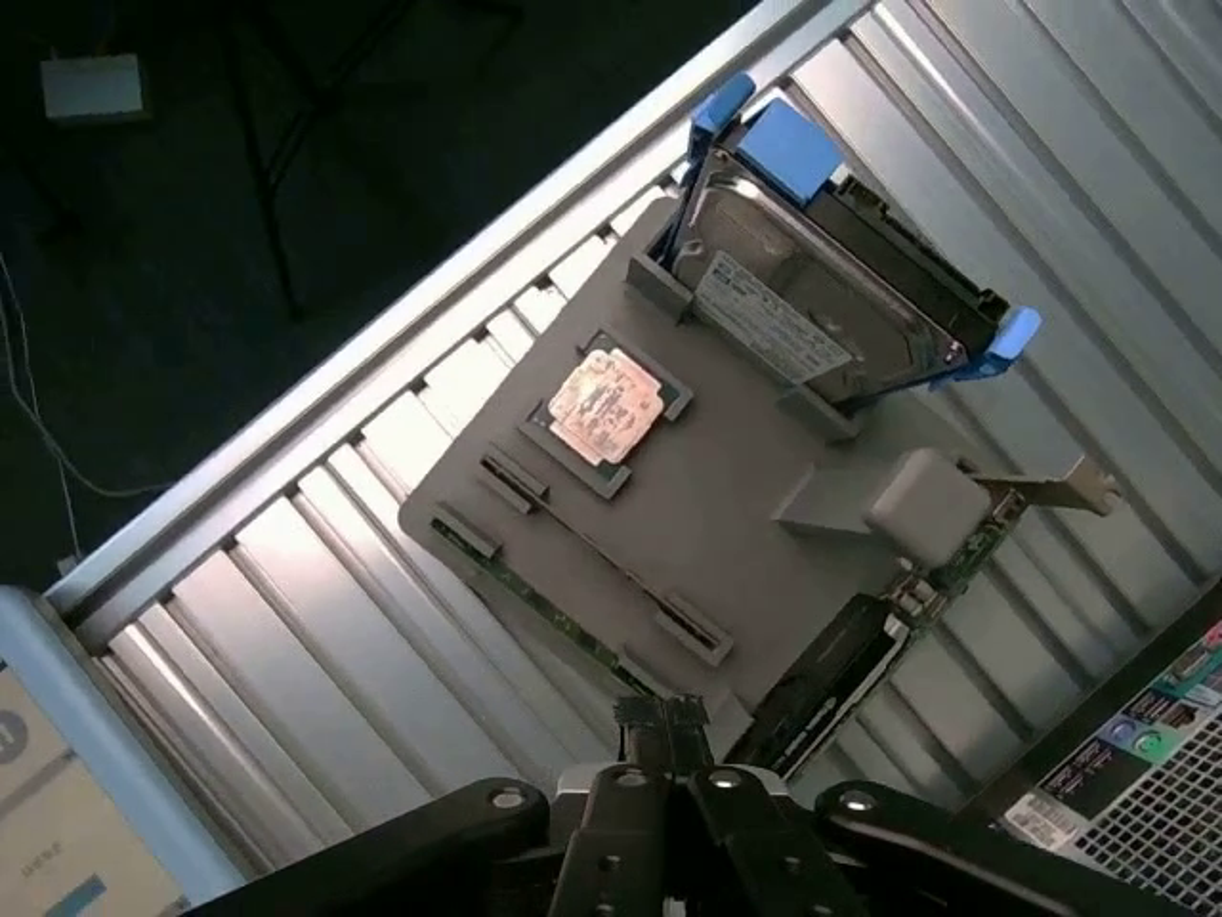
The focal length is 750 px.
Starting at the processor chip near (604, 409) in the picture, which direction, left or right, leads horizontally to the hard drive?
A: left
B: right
B
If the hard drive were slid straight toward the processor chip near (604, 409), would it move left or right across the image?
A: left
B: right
A
